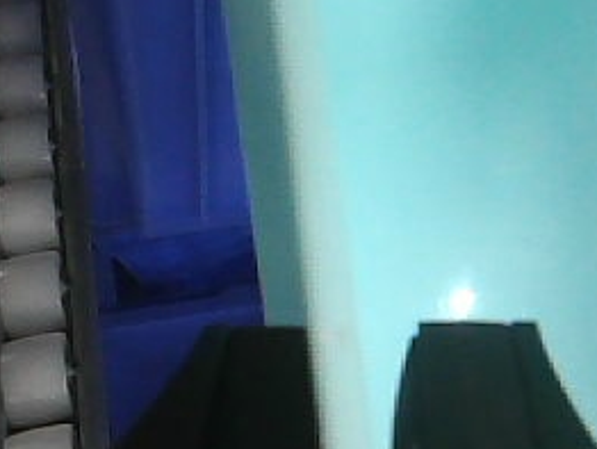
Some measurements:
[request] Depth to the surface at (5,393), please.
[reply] 42.7cm
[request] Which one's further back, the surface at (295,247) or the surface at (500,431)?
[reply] The surface at (295,247)
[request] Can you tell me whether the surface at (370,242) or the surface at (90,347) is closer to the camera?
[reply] The surface at (370,242)
